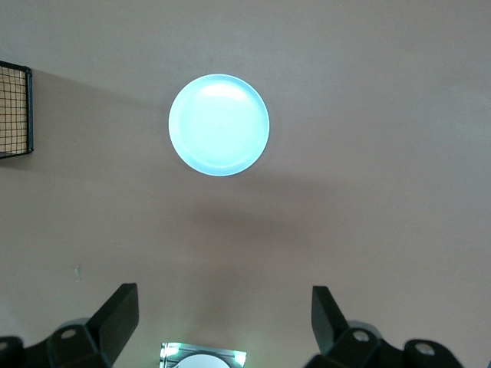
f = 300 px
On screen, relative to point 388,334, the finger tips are higher.
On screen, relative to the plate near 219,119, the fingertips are lower.
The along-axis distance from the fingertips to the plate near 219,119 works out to 41.4 centimeters.
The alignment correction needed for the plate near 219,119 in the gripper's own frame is 3.9 centimeters to the left and 13.7 centimeters up.
